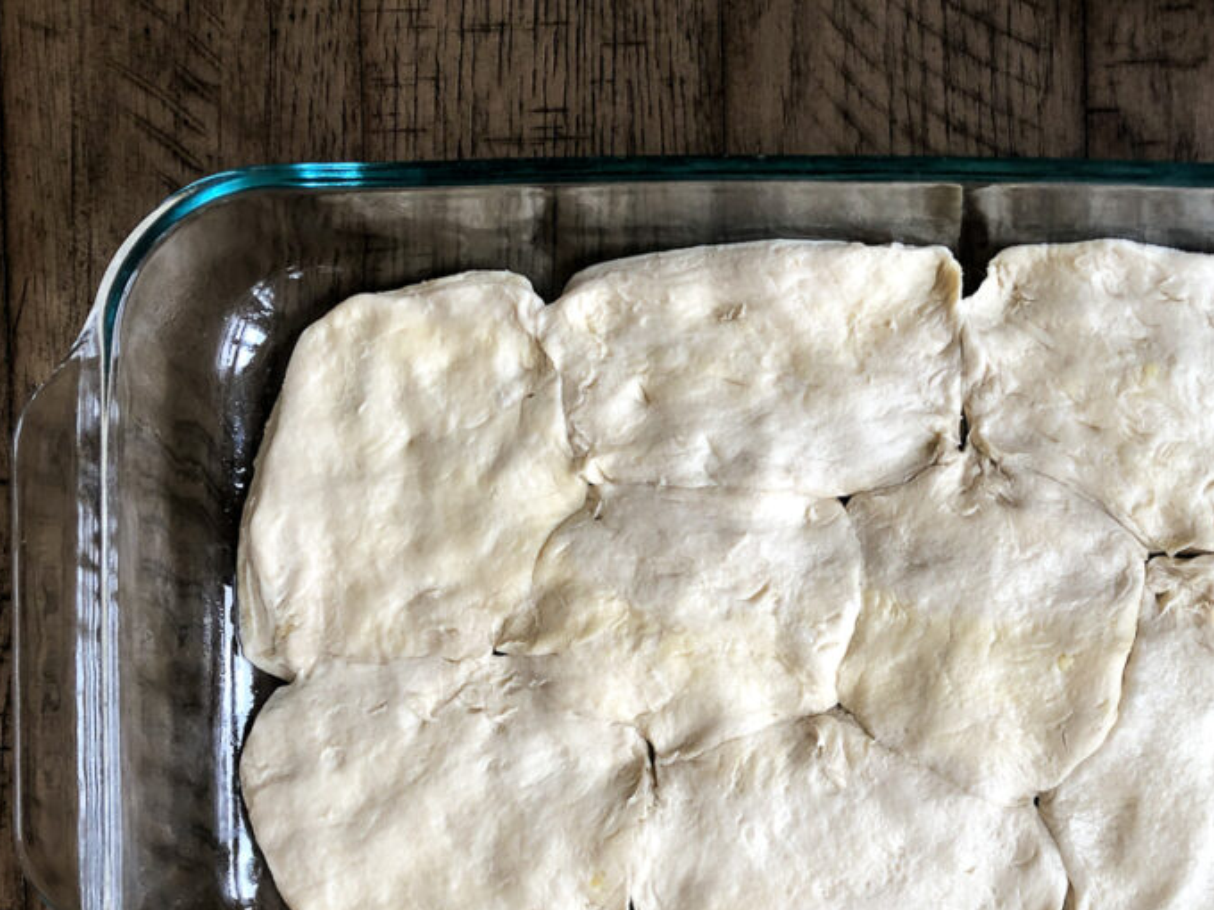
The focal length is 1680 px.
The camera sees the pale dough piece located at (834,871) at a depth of 42.0 centimeters.
